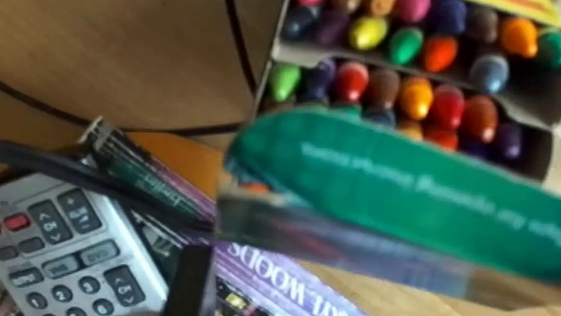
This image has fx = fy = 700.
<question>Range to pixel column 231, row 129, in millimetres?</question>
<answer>Roughly 293 mm.</answer>
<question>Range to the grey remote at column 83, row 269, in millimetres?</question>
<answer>Roughly 218 mm.</answer>
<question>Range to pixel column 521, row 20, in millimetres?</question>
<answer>Roughly 171 mm.</answer>
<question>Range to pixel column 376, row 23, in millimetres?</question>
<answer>Roughly 170 mm.</answer>
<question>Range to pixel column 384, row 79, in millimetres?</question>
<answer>Roughly 169 mm.</answer>
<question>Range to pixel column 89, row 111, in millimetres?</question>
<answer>Roughly 296 mm.</answer>
